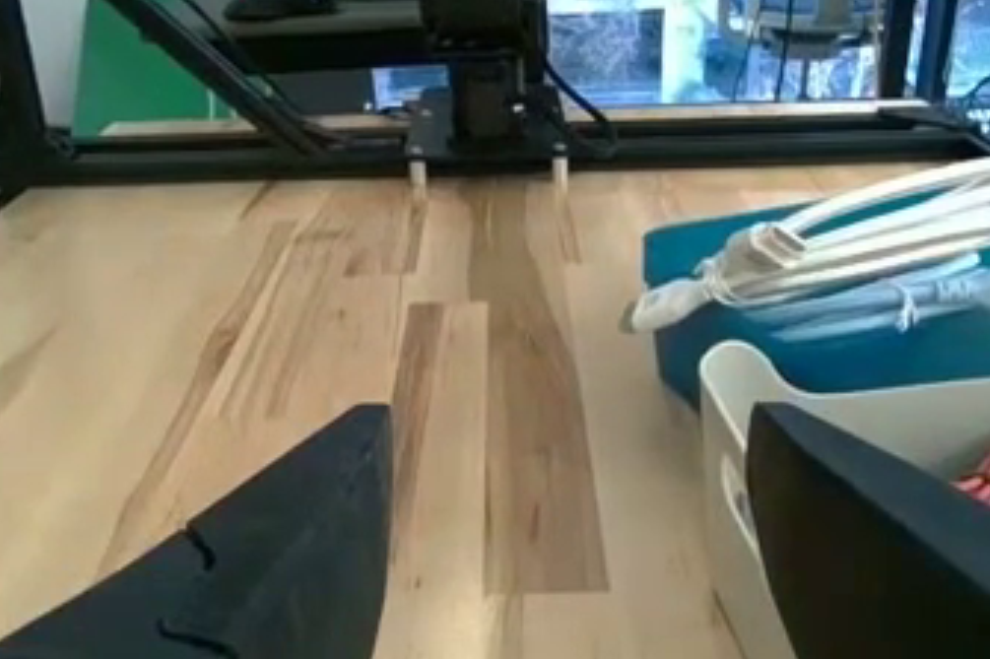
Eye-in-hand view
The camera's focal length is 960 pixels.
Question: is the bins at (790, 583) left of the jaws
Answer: No.

